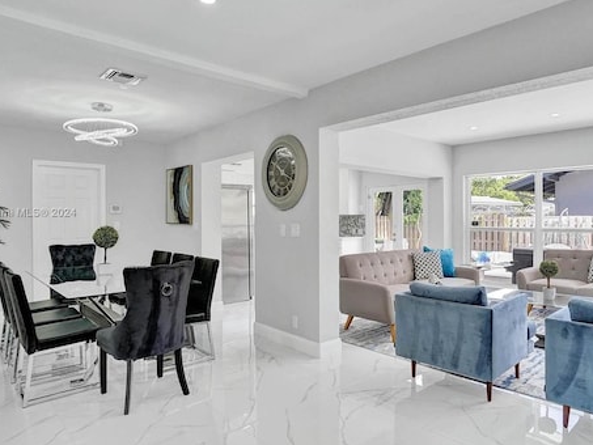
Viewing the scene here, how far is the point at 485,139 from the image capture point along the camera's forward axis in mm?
6878

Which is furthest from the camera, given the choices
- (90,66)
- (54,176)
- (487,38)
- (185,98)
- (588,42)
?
(54,176)

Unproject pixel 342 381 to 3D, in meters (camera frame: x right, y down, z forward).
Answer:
(0.37, 1.24, 3.43)

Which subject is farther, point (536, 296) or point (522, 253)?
point (522, 253)

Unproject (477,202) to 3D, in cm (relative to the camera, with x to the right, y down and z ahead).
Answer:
(316, -35, 741)

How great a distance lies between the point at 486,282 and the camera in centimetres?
717

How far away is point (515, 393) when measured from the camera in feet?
10.1

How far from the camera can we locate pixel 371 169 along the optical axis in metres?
6.31

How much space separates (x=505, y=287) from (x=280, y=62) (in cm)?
543

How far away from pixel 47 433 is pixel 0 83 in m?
2.92

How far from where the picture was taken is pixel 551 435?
249 centimetres

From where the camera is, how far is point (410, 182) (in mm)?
7932

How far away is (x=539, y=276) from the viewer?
6.08 meters

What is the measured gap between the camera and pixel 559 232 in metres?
6.45

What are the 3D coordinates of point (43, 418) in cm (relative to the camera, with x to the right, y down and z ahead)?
(-159, 124, 292)

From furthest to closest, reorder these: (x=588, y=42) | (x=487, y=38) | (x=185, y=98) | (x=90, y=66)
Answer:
(x=185, y=98)
(x=90, y=66)
(x=487, y=38)
(x=588, y=42)

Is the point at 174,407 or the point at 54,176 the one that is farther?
the point at 54,176

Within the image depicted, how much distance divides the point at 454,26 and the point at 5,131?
18.2ft

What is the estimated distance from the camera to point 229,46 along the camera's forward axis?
3076 millimetres

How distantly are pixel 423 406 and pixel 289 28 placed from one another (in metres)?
2.65

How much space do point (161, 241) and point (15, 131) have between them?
7.78ft

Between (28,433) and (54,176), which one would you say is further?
(54,176)

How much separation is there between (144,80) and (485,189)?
5.79m
